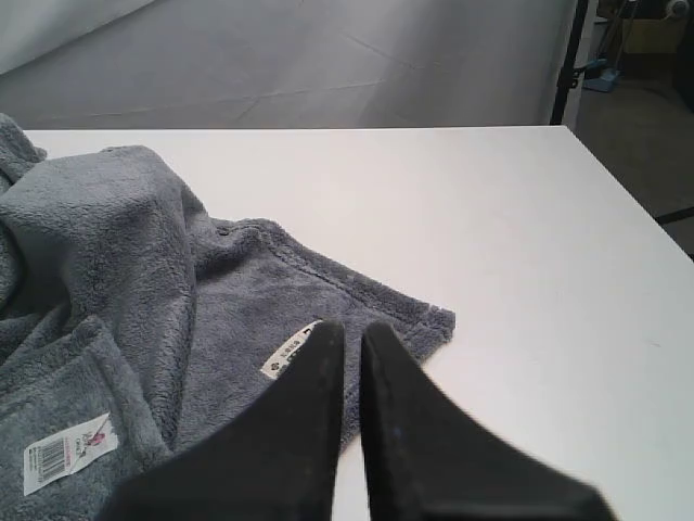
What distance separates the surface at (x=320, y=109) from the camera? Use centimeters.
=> 110.8 centimetres.
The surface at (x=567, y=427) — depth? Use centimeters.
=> 31.0 centimetres.
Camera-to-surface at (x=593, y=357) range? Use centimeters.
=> 35.5 centimetres.
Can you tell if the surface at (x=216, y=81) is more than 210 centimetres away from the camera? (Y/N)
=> N.
